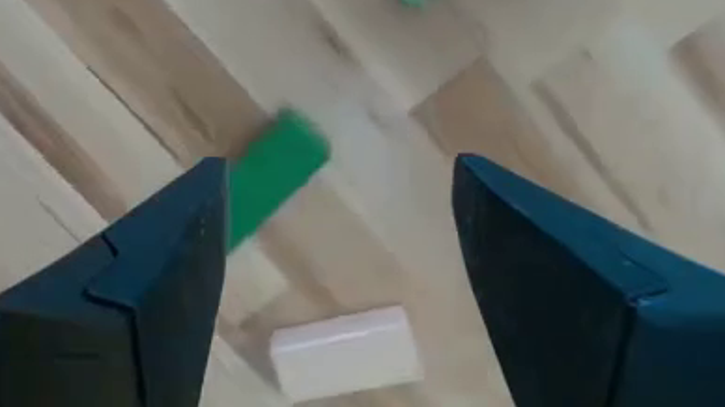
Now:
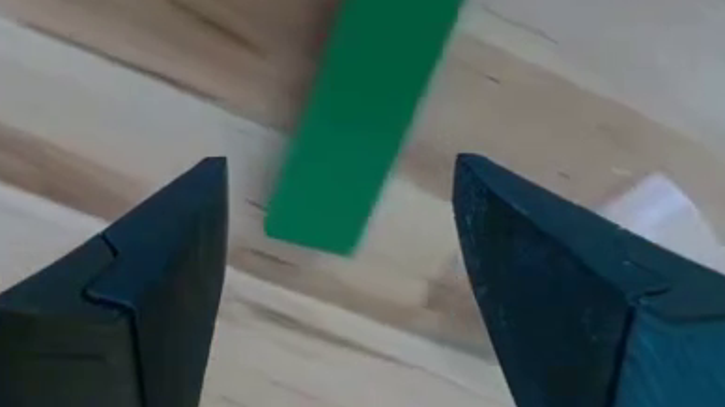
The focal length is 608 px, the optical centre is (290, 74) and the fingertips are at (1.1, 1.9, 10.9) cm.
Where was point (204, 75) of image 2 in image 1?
[176, 141]
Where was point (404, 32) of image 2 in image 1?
[287, 164]
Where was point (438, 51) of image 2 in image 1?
[300, 182]
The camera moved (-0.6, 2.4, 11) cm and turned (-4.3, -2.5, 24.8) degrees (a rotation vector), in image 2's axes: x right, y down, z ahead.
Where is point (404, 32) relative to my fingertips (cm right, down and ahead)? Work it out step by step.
In image 1: (287, 164)
Lens distortion: small
Corrected for the turn = (287, 164) rotated by (4.3, 2.5, -24.8) degrees = (341, 107)
Shift in y = 107 - 32 = 75 px
Pixels from centre = 107 - 74 = 33 px
Depth = (focal length * move down - pixels from centre * move ahead) / shift = (608 * 2.4 - 33 * 11) / 75 = (1459.2 - 363) / 75 = 1096.2 / 75 = 14.6 cm
Right of the camera = (x - centre x) * depth / focal length = (404 - 290) * 14.6 / 608 = 2.7 cm
Down from the camera = (y - centre y) * depth / focal length = (32 - 74) * 14.6 / 608 = -1.0 cm
Offset = (right, down, depth) - fingertips = (2.7, -1.0, 14.6) - (1.1, 1.9, 10.9) = (1.6, -2.9, 3.7) cm
If I closed now, would that point be between the fingertips? no
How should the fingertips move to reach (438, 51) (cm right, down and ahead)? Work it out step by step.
In image 1: (300, 182)
Lens distortion: small
Corrected for the turn = (300, 182) rotated by (4.3, 2.5, -24.8) degrees = (360, 117)
Shift in x = 360 - 438 = -78 px
Pixels from centre = 360 - 290 = 70 px
Depth = (focal length * move right - pixels from centre * move ahead) / shift = (608 * (-0.6) - 70 * 11) / (-78) = (-364.8 - 770) / (-78) = -1134.8 / (-78) = 14.5 cm
Right of the camera = (x - centre x) * depth / focal length = (438 - 290) * 14.5 / 608 = 3.5 cm
Down from the camera = (y - centre y) * depth / focal length = (51 - 74) * 14.5 / 608 = -0.5 cm
Offset = (right, down, depth) - fingertips = (3.5, -0.5, 14.5) - (1.1, 1.9, 10.9) = (2.4, -2.4, 3.6) cm
If I closed now, would that point be between the fingertips? no
